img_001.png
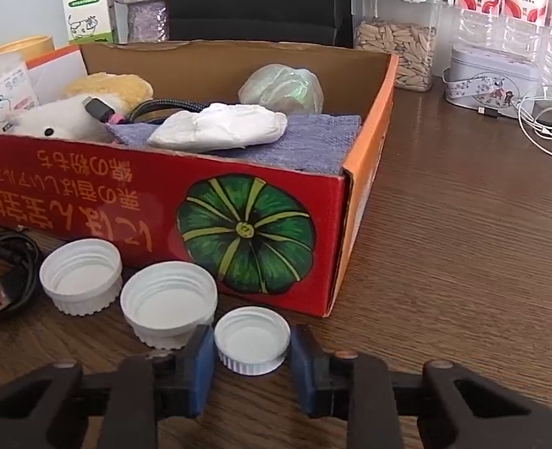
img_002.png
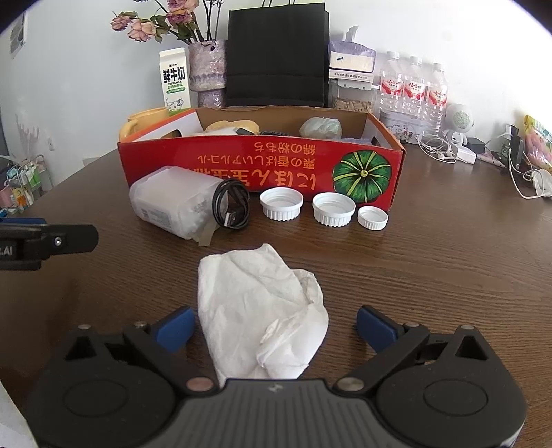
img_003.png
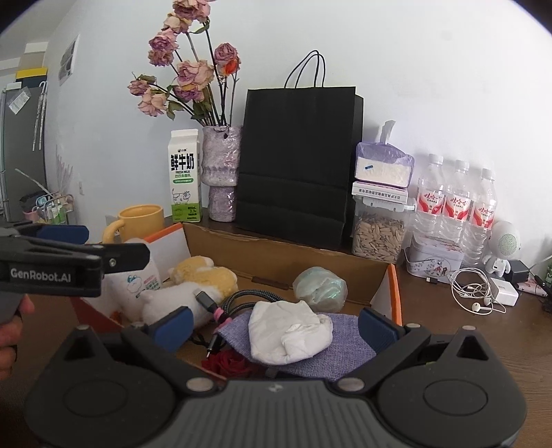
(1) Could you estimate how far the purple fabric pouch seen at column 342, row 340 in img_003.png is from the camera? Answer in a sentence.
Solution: The z-distance from the camera to the purple fabric pouch seen at column 342, row 340 in img_003.png is 222 millimeters.
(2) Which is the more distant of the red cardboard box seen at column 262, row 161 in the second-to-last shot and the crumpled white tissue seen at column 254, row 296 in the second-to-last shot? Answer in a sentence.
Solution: Of the red cardboard box seen at column 262, row 161 in the second-to-last shot and the crumpled white tissue seen at column 254, row 296 in the second-to-last shot, the one with the larger depth is the red cardboard box.
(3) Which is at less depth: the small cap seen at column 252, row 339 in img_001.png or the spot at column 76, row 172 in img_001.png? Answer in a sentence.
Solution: When the small cap seen at column 252, row 339 in img_001.png and the spot at column 76, row 172 in img_001.png are compared by distance to the camera, the closer is the small cap seen at column 252, row 339 in img_001.png.
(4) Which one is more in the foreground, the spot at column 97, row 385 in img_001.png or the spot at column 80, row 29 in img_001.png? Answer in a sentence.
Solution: Comparing how far the spot at column 97, row 385 in img_001.png and the spot at column 80, row 29 in img_001.png are from the camera, the nearer is the spot at column 97, row 385 in img_001.png.
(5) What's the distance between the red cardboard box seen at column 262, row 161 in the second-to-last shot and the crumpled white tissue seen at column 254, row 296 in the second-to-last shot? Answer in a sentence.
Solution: The crumpled white tissue seen at column 254, row 296 in the second-to-last shot lies at a distance from the red cardboard box seen at column 262, row 161 in the second-to-last shot of about 145 millimeters.
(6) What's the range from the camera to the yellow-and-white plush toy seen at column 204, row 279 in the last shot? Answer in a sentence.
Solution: The camera is separated from the yellow-and-white plush toy seen at column 204, row 279 in the last shot by 273 millimeters.
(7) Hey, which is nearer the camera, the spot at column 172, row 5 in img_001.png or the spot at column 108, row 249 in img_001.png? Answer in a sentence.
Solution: Between the spot at column 108, row 249 in img_001.png and the spot at column 172, row 5 in img_001.png, the nearer to the camera turns out to be the spot at column 108, row 249 in img_001.png.
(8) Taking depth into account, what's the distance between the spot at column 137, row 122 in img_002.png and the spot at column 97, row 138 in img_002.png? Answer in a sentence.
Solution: The spot at column 137, row 122 in img_002.png and the spot at column 97, row 138 in img_002.png sit about 804 millimeters from each other.
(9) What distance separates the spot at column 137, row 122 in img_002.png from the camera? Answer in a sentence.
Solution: The photo places the spot at column 137, row 122 in img_002.png at a depth of 417 millimeters.
